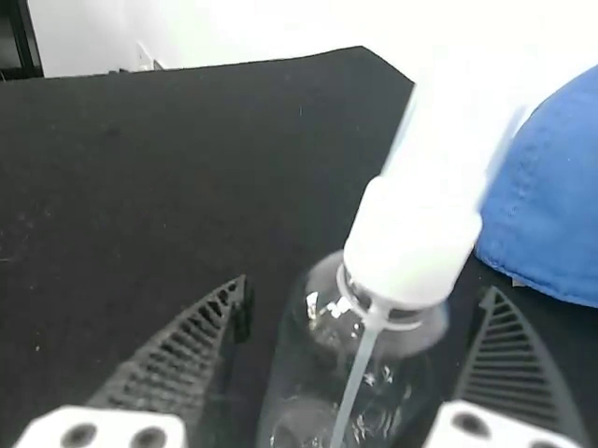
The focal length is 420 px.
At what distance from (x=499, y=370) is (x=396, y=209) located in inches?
1.56

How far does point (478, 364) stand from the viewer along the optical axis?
0.298 feet

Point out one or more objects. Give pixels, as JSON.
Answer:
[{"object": "capped bottle", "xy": [313, 383]}]

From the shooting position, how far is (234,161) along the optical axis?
1.020ft

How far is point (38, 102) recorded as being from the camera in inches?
13.07

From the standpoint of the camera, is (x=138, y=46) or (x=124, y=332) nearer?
(x=124, y=332)

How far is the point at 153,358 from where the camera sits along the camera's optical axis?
0.09 m

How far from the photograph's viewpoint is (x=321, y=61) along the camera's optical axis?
49.2 cm

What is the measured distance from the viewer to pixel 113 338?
0.18m

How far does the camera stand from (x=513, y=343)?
9.5 centimetres

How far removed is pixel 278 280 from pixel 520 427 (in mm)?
156

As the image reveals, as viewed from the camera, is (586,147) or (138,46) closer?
(586,147)

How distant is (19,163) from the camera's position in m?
0.27

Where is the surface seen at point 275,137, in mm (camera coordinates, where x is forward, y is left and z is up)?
(347, 15, 67)

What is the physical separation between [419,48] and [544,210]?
348 mm

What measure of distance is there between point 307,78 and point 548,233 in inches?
11.69

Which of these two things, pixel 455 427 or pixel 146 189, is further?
pixel 146 189

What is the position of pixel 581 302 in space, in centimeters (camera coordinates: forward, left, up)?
(20.9, -14.2, -4.1)
